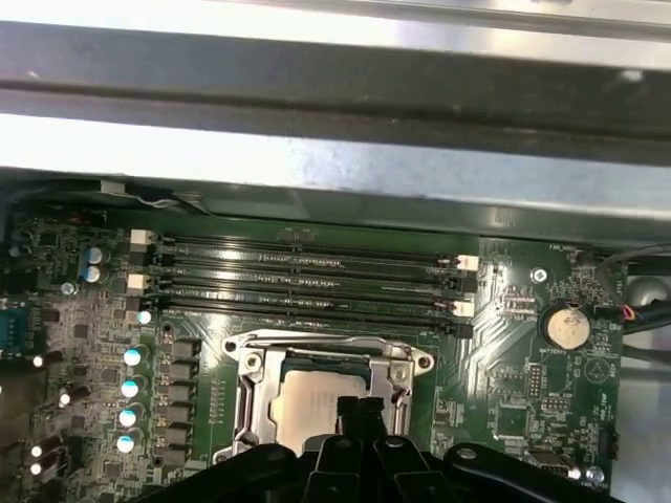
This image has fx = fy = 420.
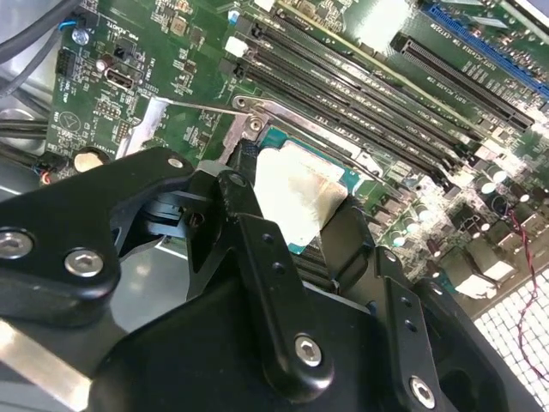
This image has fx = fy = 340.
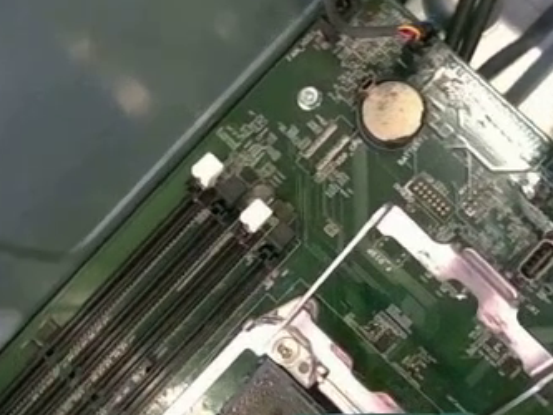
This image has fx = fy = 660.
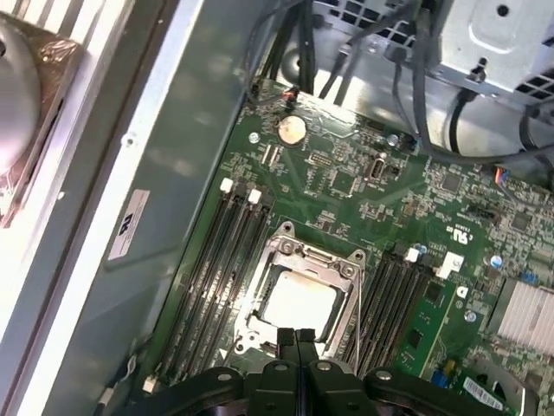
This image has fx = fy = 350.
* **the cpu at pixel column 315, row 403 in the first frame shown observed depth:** 0.194 m.
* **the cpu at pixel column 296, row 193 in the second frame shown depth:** 0.145 m.
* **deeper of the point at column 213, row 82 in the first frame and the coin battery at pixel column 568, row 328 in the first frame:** The coin battery at pixel column 568, row 328 in the first frame.
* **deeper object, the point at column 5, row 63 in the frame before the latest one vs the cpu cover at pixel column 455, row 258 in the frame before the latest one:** The cpu cover at pixel column 455, row 258 in the frame before the latest one.
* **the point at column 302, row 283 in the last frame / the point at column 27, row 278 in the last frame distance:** 0.172 m.
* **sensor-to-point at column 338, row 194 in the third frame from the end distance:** 0.146 m.
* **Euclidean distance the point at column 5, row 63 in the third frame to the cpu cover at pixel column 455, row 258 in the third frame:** 0.139 m.
